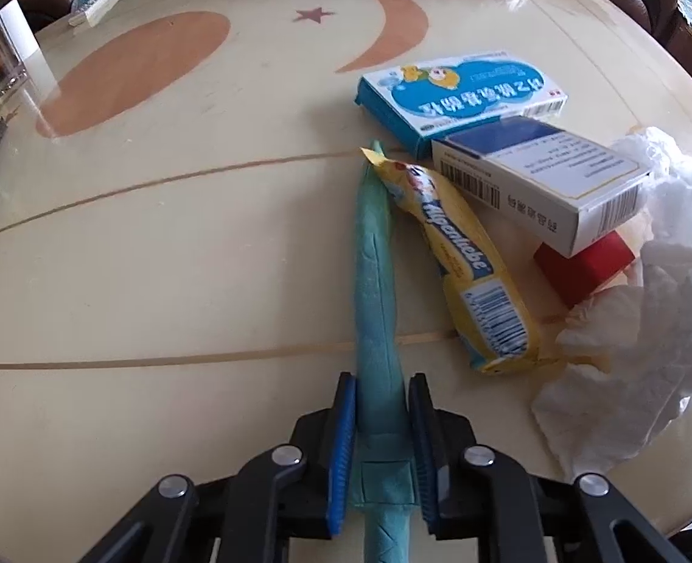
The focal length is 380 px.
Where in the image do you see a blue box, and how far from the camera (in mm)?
(457, 98), 173 mm

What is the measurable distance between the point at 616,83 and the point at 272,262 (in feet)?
1.044

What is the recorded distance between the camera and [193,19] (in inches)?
11.30

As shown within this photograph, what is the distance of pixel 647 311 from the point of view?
83mm

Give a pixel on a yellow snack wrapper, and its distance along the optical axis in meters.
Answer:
(470, 262), 0.125 meters

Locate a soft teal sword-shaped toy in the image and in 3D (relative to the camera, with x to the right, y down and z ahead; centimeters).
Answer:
(378, 293), at (1.2, 0.4, 13.1)

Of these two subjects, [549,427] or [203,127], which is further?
[203,127]

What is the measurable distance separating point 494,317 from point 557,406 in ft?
0.145

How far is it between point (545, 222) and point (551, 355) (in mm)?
51

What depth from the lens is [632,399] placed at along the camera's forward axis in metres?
0.088

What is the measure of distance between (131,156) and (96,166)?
31mm

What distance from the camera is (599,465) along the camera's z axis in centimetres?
10.5

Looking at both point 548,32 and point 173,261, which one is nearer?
point 173,261

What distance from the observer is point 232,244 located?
0.165 m

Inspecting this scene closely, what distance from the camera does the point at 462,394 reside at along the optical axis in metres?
0.132

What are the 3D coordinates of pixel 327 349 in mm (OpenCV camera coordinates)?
(-7, 26, 142)

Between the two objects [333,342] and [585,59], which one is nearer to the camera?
[333,342]

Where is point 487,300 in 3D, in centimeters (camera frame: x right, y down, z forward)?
(4.8, 0.6, 12.0)

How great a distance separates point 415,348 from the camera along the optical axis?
0.141 m

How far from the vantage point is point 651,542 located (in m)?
0.038

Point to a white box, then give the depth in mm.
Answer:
(543,183), 115 mm

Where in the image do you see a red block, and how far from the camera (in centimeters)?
[585, 269], 12.3 centimeters
